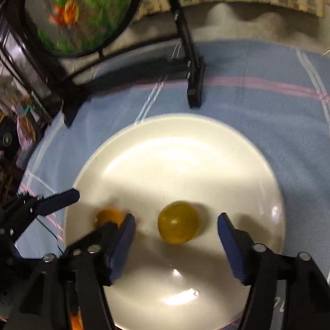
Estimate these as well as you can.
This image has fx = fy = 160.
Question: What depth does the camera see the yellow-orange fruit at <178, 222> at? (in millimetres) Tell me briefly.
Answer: The depth of the yellow-orange fruit at <178, 222> is 132mm.

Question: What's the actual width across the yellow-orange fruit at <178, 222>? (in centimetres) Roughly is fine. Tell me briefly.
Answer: The breadth of the yellow-orange fruit at <178, 222> is about 4cm.

